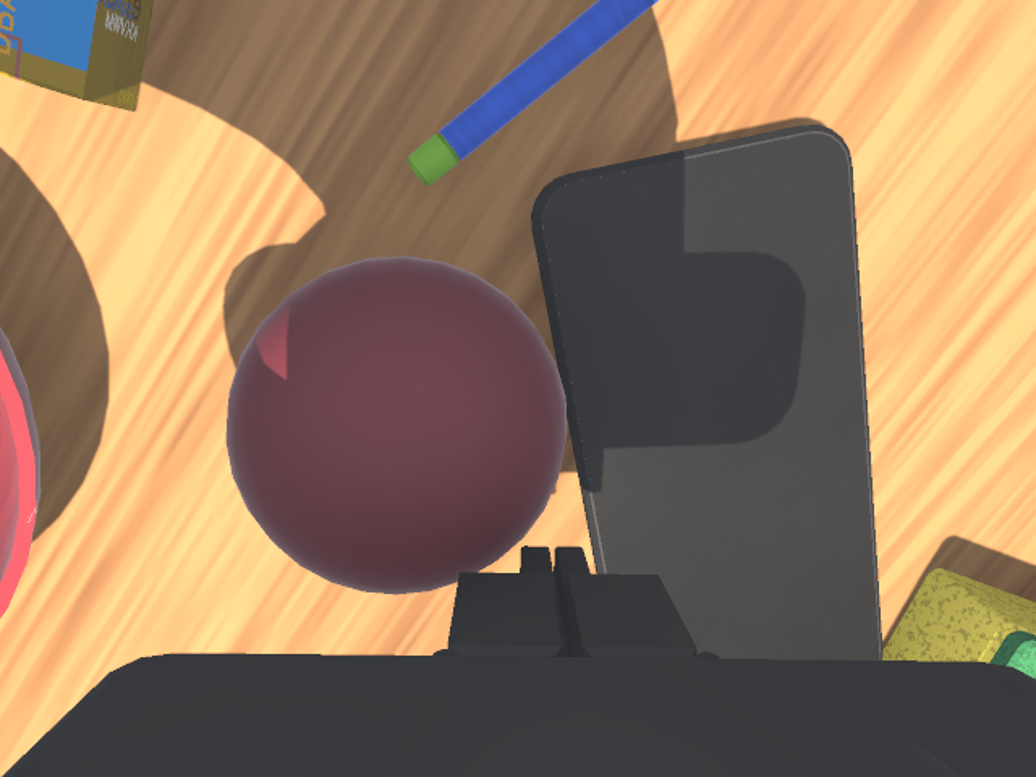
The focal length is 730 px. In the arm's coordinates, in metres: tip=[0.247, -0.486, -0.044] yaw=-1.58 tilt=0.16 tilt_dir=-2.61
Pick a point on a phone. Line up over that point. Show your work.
Phone: pixel (722, 386)
Going straight down, the gripper lands at: (526, 502)
Error right in the picture: about 0.047 m
Error up in the picture: about 0.034 m
Picture right, in the arm's axes = (cos(yaw), sin(yaw)) = (cos(-1.58), sin(-1.58)) = (-0.009, -1.000)
Picture up, in the arm's axes = (-sin(yaw), cos(yaw)) = (1.000, -0.009)
Move = error right * picture right + error up * picture up = 0.047 * (-0.009, -1.000) + 0.034 * (1.000, -0.009) = (0.034, -0.047) m
New position = tip + move = (0.247, -0.486) + (0.034, -0.047) = (0.281, -0.533) m
Distance to move = sqrt(0.034^2 + (-0.047)^2) = 0.058 m
Already lined up (within 0.02 m)? 0.058 >= 0.02, so no
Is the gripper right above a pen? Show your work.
Pen: pixel (523, 86)
Going straight down, the gripper lands at: (526, 502)
Error right in the picture: about -0.004 m
Error up in the picture: about 0.101 m
Picture right, in the arm's axes = (cos(yaw), sin(yaw)) = (cos(-1.58), sin(-1.58)) = (-0.009, -1.000)
Picture up, in the arm's axes = (-sin(yaw), cos(yaw)) = (1.000, -0.009)
Move = error right * picture right + error up * picture up = -0.004 * (-0.009, -1.000) + 0.101 * (1.000, -0.009) = (0.101, 0.003) m
New position = tip + move = (0.247, -0.486) + (0.101, 0.003) = (0.348, -0.483) m
Distance to move = sqrt(0.101^2 + 0.003^2) = 0.101 m
Lined up (within 0.02 m)? 0.101 >= 0.02, so no
